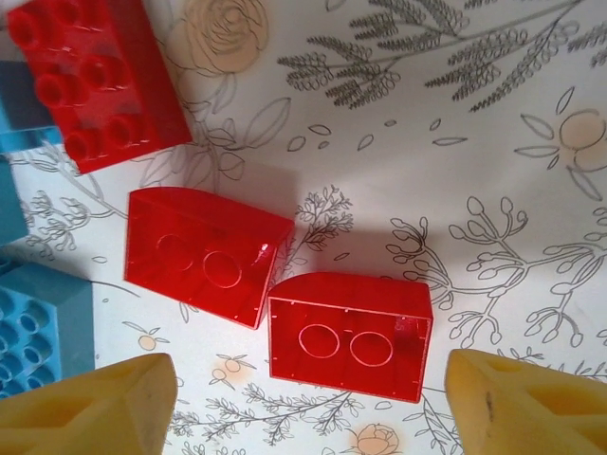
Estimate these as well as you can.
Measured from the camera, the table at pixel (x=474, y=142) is ten centimetres away.
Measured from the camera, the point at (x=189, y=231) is eleven centimetres away.
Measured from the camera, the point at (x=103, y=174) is fourteen centimetres away.
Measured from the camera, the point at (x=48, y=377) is fifteen centimetres away.
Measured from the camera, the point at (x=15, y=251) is sixteen centimetres away.
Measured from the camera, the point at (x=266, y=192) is twelve centimetres away.
